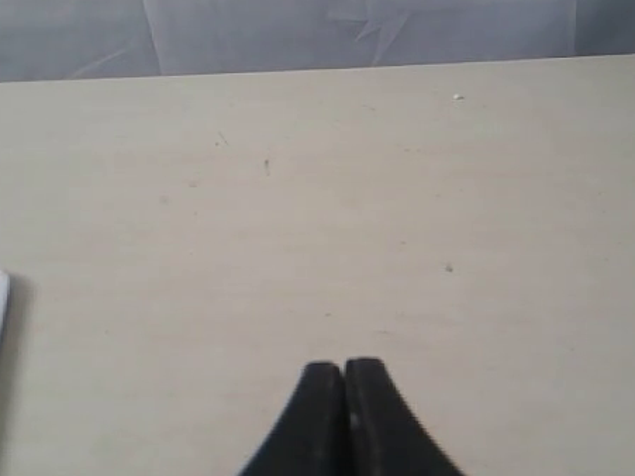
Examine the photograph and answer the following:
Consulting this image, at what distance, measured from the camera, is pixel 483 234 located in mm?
439

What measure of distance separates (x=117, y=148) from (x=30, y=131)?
0.09 m

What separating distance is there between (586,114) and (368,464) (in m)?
0.54

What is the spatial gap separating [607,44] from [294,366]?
582 mm

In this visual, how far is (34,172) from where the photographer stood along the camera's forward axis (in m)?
0.55

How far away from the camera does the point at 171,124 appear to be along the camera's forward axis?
1.971ft

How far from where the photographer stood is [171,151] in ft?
1.84

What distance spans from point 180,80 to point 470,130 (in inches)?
11.45

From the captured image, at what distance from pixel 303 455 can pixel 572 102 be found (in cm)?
56.1

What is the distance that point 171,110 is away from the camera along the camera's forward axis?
2.049ft

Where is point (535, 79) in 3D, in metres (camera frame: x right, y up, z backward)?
(0.198, 0.144, -0.625)

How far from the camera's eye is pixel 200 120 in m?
0.60

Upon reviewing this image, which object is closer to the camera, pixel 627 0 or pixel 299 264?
pixel 299 264

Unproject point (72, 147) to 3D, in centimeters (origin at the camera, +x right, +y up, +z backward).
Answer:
(-20.1, 7.5, -57.9)

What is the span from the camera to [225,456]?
31.9 cm

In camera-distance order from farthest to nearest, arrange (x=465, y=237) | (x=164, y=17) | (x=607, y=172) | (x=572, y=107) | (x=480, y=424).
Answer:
(x=164, y=17) → (x=572, y=107) → (x=607, y=172) → (x=465, y=237) → (x=480, y=424)

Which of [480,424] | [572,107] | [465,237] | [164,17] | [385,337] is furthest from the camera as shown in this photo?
[164,17]

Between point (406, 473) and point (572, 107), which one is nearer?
point (406, 473)

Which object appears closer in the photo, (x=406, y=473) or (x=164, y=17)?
(x=406, y=473)

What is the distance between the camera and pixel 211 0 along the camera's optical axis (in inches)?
30.38

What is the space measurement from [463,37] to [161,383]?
21.80 inches

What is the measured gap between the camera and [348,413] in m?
0.10

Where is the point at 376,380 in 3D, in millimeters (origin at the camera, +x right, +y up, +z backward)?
(9, -22, -108)
